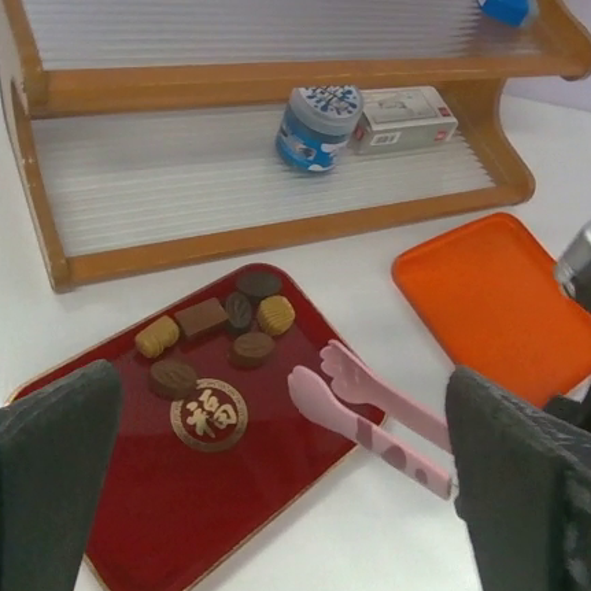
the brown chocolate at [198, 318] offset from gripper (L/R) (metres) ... left by 0.08
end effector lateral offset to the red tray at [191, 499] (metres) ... left by 0.07
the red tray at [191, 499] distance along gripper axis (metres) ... 0.07
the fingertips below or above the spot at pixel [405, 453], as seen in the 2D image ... above
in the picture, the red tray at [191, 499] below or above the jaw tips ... below
